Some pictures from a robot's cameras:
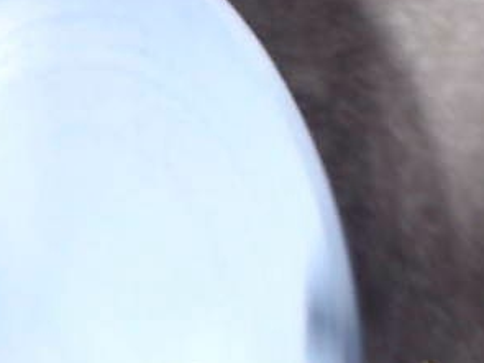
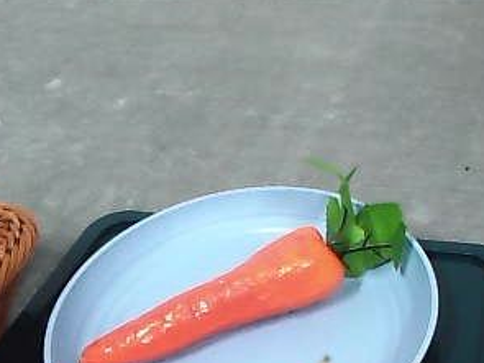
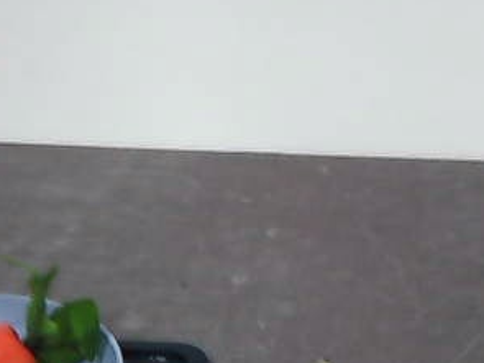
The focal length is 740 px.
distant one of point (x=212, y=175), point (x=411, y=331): point (x=212, y=175)
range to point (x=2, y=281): 54cm
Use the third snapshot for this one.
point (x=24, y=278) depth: 55cm
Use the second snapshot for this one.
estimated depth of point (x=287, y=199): 44cm
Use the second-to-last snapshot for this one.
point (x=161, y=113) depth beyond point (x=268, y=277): 23cm
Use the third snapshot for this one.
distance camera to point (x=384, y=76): 75cm
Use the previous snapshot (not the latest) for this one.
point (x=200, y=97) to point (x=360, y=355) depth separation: 26cm
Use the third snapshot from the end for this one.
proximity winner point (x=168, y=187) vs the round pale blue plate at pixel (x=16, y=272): point (x=168, y=187)
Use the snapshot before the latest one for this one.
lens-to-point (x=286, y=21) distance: 71cm
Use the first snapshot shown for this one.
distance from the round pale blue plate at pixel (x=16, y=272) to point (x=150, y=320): 5cm
